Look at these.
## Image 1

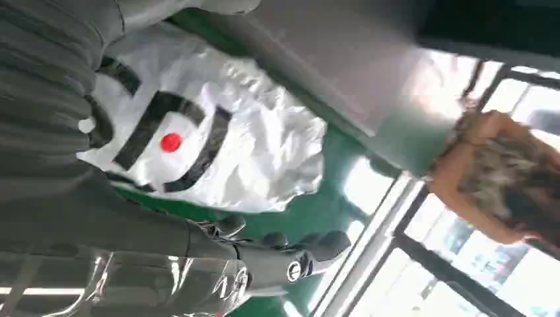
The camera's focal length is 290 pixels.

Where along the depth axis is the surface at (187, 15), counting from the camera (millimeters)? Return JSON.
{"value_mm": 238}
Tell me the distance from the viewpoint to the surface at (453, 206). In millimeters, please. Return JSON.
{"value_mm": 751}
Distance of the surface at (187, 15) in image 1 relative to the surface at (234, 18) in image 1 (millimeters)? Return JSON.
{"value_mm": 46}
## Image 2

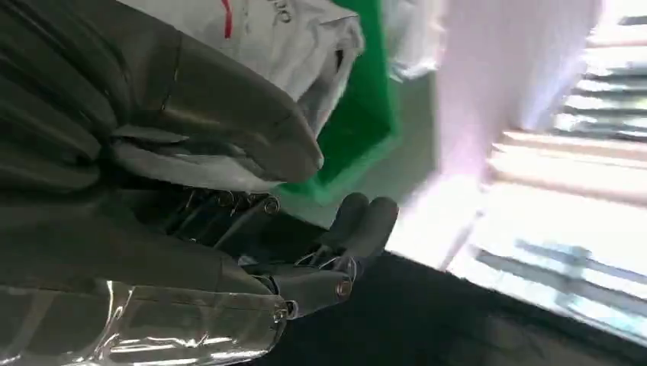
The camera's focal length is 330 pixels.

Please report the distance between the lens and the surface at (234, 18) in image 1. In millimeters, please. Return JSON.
{"value_mm": 224}
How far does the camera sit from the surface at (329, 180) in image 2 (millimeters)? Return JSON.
{"value_mm": 771}
